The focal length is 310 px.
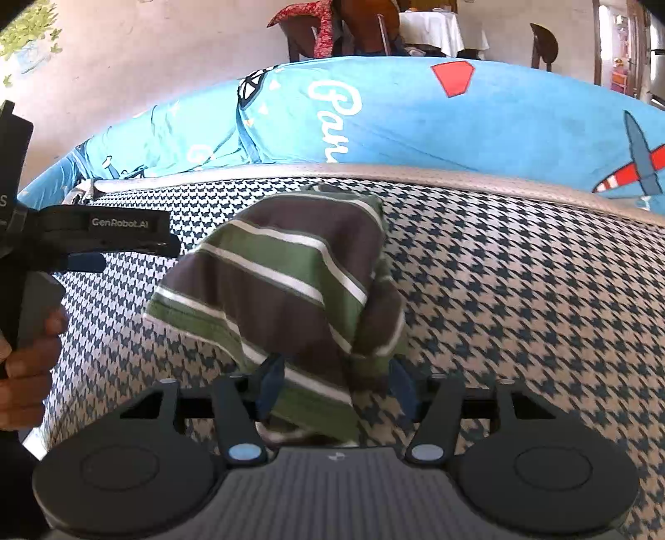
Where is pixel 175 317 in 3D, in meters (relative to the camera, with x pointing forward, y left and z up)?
(0.234, 0.133, -0.024)

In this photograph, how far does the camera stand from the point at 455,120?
0.35 metres

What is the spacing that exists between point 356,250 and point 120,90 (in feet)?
5.09

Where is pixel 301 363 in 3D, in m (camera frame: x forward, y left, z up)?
(0.175, 0.019, -0.043)

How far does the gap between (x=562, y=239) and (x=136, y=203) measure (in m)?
0.72

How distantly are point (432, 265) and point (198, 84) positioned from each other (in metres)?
1.63

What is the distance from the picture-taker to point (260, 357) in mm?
170

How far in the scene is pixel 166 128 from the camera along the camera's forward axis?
1.720ft

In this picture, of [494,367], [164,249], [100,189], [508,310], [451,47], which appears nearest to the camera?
[164,249]

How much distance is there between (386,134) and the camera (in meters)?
0.39

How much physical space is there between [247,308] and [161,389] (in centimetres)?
11.0

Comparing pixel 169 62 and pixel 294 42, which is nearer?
pixel 169 62

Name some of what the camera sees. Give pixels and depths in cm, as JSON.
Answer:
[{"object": "blue printed cover", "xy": [499, 121], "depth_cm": 32.1}, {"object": "folded striped shirt", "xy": [291, 283], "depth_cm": 18.1}, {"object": "houndstooth cushion", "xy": [520, 299], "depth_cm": 23.4}]

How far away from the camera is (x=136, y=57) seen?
924 millimetres

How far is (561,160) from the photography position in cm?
30.6

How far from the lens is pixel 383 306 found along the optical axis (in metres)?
0.20

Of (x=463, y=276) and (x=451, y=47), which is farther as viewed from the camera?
(x=451, y=47)

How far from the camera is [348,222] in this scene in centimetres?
19.8
